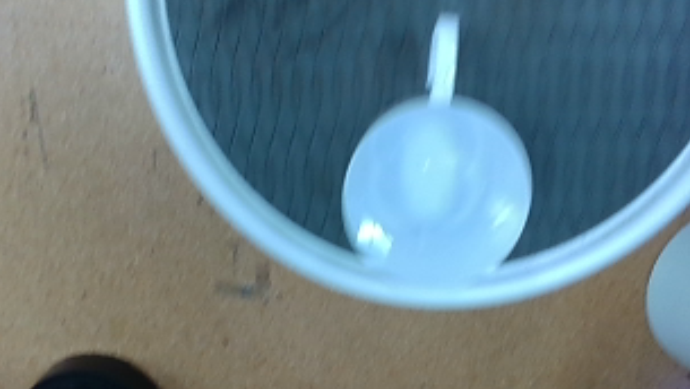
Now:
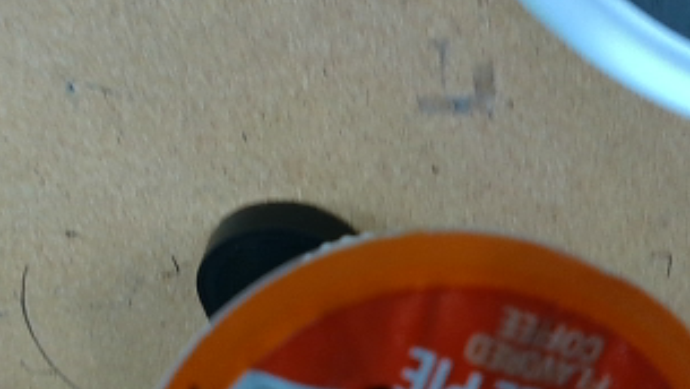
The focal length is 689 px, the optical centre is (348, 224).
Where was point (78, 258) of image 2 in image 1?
out of view
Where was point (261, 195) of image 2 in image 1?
[88, 347]
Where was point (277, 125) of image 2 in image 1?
[110, 288]
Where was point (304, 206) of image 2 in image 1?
[120, 361]
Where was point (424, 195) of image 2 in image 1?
[215, 362]
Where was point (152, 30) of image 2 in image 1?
[34, 206]
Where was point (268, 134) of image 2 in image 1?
[102, 295]
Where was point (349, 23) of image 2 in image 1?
[173, 222]
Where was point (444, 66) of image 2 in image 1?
[235, 262]
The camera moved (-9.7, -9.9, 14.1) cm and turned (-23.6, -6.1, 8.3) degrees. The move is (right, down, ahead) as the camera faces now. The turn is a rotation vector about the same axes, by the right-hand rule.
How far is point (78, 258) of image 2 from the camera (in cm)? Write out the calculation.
In image 1: out of view, so can't triangulate
Depth by eye ≈ 50.2 cm
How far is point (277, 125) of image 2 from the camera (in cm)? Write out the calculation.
In image 1: (110, 288)
Lens distortion: small
With the camera's turn undone = (110, 288) rotated by (23.6, 6.1, -8.3) degrees = (174, 29)
Parallax in x = 174 - 277 = -103 px
Pixels from centre = 174 - 348 = -174 px
Depth = (focal length * move right - pixels from centre * move ahead) / parallax = (689 * (-9.7) - (-174) * 14.1) / (-103) = (-6683.3 - (-2453.4)) / (-103) = -4229.9 / (-103) = 41.1 cm
